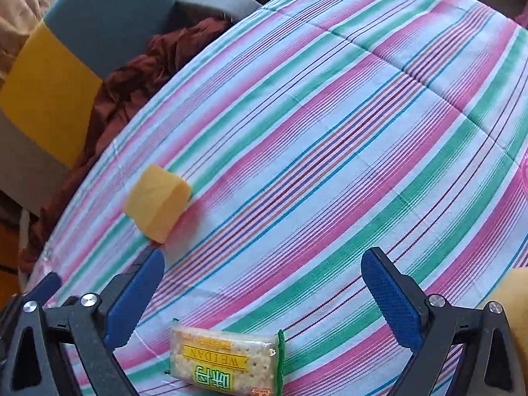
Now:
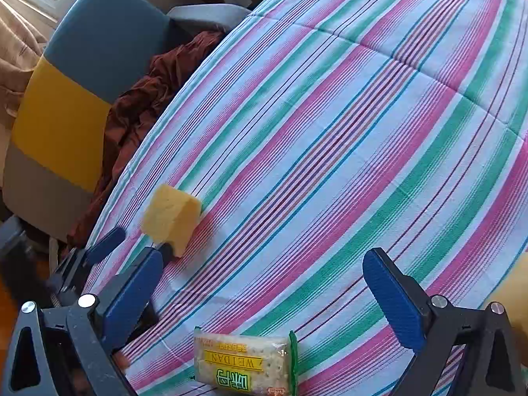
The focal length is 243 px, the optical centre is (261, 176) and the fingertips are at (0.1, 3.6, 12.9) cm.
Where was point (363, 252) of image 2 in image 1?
[360, 254]
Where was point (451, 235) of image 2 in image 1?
[445, 246]
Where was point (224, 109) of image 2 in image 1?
[224, 96]
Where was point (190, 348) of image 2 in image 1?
[165, 341]
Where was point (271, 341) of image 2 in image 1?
[257, 340]
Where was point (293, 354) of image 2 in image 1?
[280, 354]
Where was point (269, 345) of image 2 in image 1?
[255, 344]
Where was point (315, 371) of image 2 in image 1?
[302, 372]
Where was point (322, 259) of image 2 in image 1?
[317, 258]
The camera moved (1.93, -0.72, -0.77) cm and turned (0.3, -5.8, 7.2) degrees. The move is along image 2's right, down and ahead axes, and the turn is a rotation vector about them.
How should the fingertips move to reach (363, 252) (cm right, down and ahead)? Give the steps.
Match in image 1: (360, 254)
Lens distortion: large, but it has little effect on this depth
With the camera's turn undone = (360, 254) rotated by (-0.3, 5.8, -7.2) degrees = (400, 244)
Disparity in x = 400 - 363 = 37 px
Pixels from centre = 400 - 261 = 139 px
Depth = (focal length * move right - pixels from centre * move ahead) / disparity = (243 * 1.93 - 139 * (-0.77)) / 37 = (468.99 - (-107.03)) / 37 = 576.02 / 37 = 15.6 cm
Right of the camera ≈ 7.3 cm
Down from the camera ≈ 5.4 cm
Offset = (right, down, depth) - fingertips = (7.3, 5.4, 15.6) - (0.1, 3.6, 12.9) = (7.2, 1.8, 2.7) cm
Between the fingers? no
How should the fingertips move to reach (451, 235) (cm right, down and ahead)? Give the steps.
Match in image 1: (445, 246)
Lens distortion: too large to triangulate
Depth ≈ 12.0 cm
Right of the camera ≈ 12.5 cm
Down from the camera ≈ 3.9 cm
Offset = (right, down, depth) - fingertips = (12.5, 3.9, 12.0) - (0.1, 3.6, 12.9) = (12.4, 0.3, -0.9) cm
Between the fingers? no
